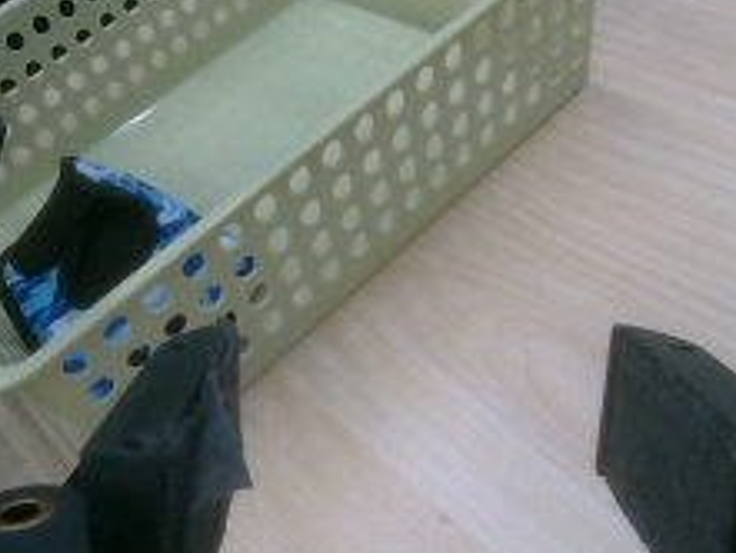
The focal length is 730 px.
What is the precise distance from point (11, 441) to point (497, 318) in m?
0.199

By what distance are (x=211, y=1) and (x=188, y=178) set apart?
0.352 ft

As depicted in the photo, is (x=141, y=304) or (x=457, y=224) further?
(x=457, y=224)

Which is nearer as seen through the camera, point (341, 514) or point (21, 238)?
point (341, 514)

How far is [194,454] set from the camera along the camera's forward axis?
0.253 ft

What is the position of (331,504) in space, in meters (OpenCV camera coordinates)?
(-0.012, 0.077, 0.238)

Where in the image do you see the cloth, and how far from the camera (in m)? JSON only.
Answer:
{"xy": [94, 244], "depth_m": 0.302}

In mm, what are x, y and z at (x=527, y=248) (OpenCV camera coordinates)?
(63, -11, 289)

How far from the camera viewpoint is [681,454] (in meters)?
0.081

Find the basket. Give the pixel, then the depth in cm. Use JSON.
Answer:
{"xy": [434, 144], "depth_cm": 28.1}

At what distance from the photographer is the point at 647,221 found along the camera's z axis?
0.285 m

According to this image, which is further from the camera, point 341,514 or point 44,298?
point 44,298

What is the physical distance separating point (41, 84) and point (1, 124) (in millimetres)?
186

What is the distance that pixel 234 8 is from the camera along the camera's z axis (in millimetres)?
412

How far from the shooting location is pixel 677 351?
0.089 meters

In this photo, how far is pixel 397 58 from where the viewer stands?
1.260 ft

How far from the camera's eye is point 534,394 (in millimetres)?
248

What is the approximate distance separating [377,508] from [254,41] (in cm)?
29.2

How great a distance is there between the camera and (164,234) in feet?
0.974
